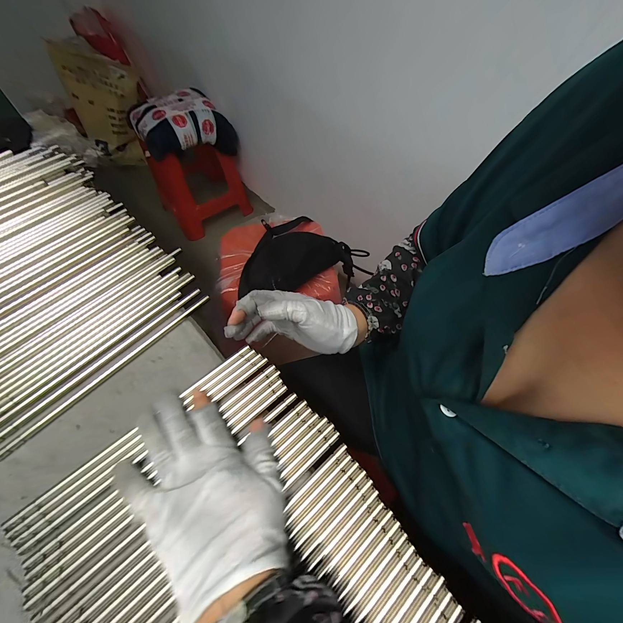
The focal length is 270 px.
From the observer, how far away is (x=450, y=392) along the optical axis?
17.5cm

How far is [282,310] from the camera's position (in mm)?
262

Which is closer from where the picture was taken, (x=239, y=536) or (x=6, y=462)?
(x=239, y=536)

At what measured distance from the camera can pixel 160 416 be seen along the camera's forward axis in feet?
0.78

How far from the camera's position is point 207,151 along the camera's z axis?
111.7 centimetres

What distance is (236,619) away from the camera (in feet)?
0.47

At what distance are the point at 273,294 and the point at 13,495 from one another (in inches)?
10.92

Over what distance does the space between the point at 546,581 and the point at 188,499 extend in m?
0.21

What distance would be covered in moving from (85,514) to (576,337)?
0.35 metres

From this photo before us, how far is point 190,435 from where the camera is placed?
22.8 centimetres

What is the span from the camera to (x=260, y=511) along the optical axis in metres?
0.18

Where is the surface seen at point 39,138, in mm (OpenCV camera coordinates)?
(-440, -280, 438)

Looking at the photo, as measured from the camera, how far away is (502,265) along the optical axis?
149mm

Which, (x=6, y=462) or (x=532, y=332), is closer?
(x=532, y=332)

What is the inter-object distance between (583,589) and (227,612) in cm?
16.9

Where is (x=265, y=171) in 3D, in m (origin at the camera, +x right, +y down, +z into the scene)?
(-0.240, -0.725, 1.394)

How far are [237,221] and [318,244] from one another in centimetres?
90.2

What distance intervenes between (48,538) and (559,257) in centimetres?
39.2

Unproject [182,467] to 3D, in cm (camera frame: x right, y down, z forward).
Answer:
(-10.1, 12.2, 21.1)

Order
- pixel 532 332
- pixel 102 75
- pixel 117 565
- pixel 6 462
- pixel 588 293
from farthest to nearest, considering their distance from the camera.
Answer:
pixel 102 75 → pixel 6 462 → pixel 117 565 → pixel 532 332 → pixel 588 293

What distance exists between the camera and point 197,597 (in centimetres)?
15.7

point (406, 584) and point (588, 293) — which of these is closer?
point (588, 293)

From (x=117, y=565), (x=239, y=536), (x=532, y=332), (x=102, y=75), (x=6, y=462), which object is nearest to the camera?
(x=532, y=332)
